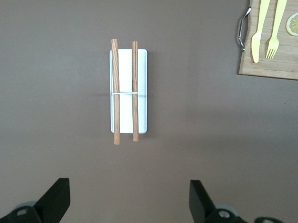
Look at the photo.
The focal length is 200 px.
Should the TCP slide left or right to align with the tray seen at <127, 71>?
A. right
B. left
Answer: B. left
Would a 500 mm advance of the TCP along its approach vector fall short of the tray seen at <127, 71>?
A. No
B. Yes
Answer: A. No
